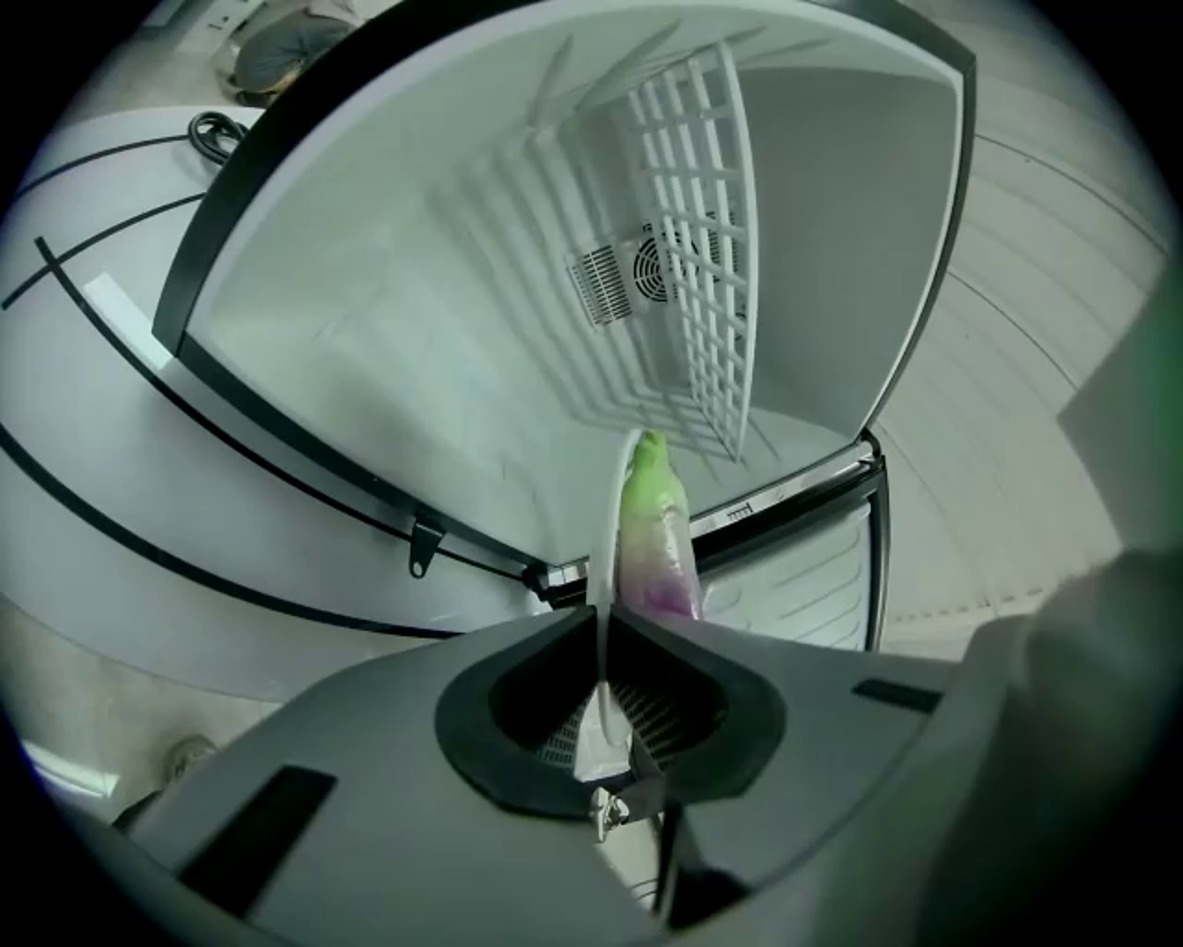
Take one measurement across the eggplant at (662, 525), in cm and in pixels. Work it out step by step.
Actual size ≈ 2.9 cm
Edge pixels: (620, 525), (688, 525)
Size in the image = 688 - 620 = 68 px
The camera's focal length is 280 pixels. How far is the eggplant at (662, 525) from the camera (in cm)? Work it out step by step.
Depth = focal length · actual size / size in the image = 280 · 2.9 / 68 = 11.9 cm
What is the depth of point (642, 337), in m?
0.348
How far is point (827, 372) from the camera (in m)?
0.268
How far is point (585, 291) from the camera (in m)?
0.283
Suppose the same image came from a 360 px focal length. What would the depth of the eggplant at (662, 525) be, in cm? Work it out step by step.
Depth = focal length · actual size / size in the image = 360 · 2.9 / 68 = 15.4 cm
